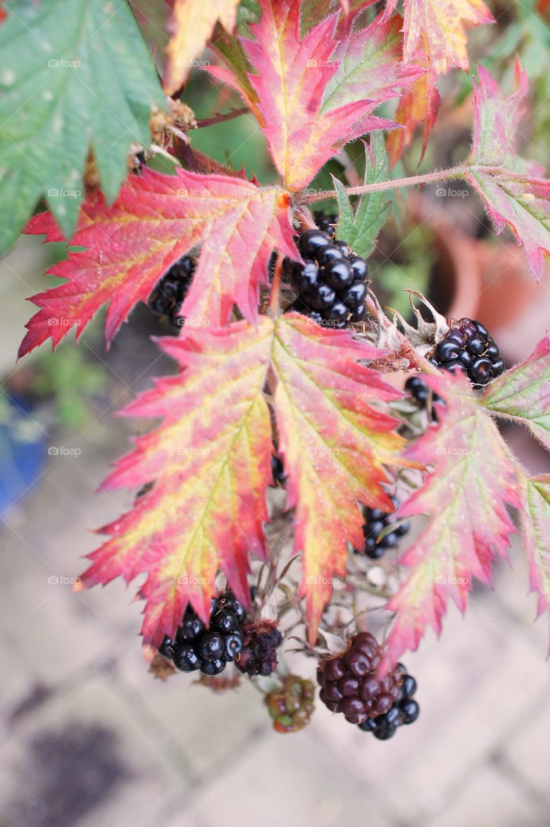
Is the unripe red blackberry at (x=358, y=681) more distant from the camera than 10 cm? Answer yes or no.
yes
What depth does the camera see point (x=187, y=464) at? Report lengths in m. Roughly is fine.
0.18 m
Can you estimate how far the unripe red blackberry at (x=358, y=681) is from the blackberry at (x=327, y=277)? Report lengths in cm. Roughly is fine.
10 cm
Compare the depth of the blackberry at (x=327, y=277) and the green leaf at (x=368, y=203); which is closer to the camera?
the blackberry
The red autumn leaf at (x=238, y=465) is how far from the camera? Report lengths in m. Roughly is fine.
0.19 m
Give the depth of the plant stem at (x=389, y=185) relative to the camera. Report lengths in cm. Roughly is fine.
21 cm
